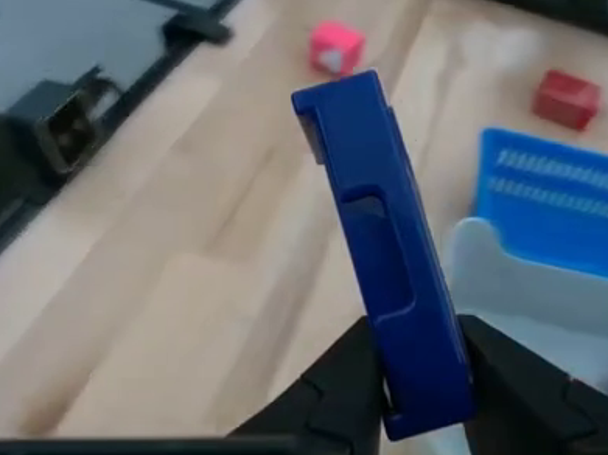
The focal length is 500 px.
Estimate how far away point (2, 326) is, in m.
0.271
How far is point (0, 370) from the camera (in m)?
0.258
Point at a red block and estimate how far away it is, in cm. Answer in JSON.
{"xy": [568, 97], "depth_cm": 44.2}
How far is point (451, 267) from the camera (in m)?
0.280
